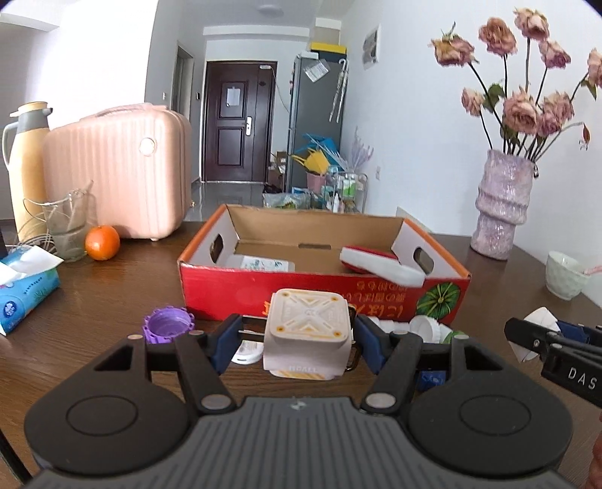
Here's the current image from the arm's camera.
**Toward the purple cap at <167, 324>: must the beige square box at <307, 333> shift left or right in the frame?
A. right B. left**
B

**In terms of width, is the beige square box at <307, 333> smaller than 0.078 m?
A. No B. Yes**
B

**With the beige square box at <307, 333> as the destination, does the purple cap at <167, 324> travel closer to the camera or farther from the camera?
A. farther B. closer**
B

